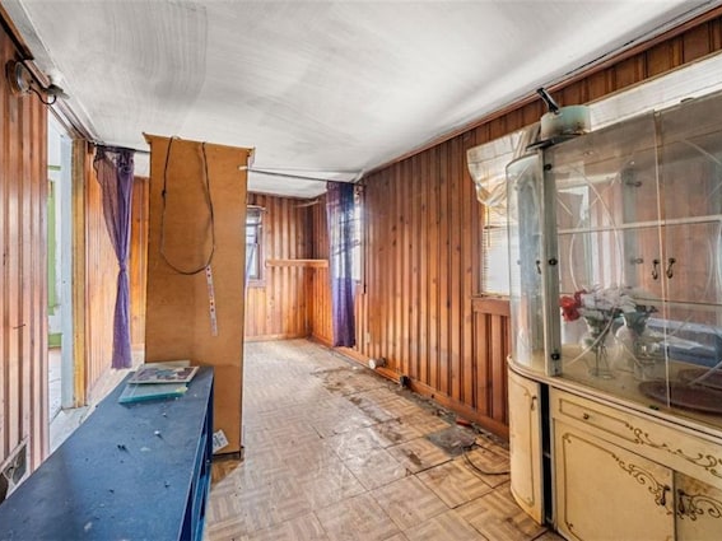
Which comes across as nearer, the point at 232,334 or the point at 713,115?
the point at 713,115

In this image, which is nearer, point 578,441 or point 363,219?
point 578,441

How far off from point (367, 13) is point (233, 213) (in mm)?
1405

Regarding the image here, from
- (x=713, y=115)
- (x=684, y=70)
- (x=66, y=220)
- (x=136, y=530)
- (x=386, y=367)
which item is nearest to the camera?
(x=136, y=530)

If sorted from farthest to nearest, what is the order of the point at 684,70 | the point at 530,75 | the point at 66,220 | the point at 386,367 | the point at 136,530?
the point at 386,367 → the point at 66,220 → the point at 530,75 → the point at 684,70 → the point at 136,530

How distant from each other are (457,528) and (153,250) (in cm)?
234

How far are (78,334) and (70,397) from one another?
1.87ft

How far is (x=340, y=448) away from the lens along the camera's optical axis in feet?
7.96

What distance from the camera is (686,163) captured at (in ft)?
4.82

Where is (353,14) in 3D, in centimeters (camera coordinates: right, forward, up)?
(-4, 157, 119)

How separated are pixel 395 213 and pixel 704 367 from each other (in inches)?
112

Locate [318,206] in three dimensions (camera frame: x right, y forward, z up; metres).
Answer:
(-0.76, 6.06, 1.14)

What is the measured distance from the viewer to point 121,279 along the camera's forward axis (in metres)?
3.65

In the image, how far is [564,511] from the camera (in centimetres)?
161

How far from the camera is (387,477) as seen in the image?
82.5 inches

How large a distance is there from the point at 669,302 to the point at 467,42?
1.61m

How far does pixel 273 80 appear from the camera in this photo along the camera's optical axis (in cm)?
215

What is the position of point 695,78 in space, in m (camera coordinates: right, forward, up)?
(1.63, 1.65, 0.93)

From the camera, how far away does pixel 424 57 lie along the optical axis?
1897 mm

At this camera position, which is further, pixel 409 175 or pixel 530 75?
pixel 409 175

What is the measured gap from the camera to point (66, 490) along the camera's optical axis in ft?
3.20

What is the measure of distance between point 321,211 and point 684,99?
4975 millimetres

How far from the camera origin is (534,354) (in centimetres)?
186
